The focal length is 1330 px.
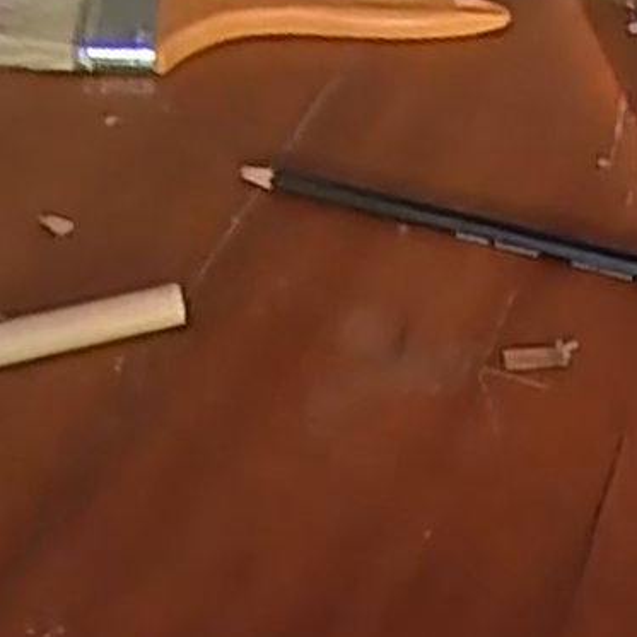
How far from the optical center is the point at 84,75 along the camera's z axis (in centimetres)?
48.2

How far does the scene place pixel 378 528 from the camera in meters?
0.34

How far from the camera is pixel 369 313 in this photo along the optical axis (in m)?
0.40

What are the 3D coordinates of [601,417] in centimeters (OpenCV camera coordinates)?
(8.0, 2.8, 36.7)

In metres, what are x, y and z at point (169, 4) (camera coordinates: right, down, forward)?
(-0.056, -0.119, 0.515)

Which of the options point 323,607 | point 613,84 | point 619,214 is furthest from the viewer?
point 613,84

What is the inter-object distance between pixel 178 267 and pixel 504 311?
101 mm

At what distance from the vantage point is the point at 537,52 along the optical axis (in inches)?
19.45

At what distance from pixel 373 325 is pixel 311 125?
10.2 cm

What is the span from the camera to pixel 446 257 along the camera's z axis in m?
0.41

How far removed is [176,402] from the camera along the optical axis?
14.55 inches

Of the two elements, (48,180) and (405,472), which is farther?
(48,180)

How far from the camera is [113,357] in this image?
0.38 metres

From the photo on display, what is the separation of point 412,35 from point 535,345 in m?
0.17

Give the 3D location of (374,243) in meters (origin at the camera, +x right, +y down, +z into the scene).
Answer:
(0.018, -0.023, 0.419)

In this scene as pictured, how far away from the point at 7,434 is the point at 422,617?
0.12 metres

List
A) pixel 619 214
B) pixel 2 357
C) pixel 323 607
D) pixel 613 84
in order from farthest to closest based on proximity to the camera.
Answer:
pixel 613 84, pixel 619 214, pixel 2 357, pixel 323 607

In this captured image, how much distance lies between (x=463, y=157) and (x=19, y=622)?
0.708 feet

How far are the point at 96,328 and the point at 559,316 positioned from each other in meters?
0.13

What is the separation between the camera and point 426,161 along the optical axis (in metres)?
0.44

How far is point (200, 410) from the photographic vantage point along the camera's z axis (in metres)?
0.37

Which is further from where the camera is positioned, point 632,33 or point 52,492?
point 632,33

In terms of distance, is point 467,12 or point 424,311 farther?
point 467,12
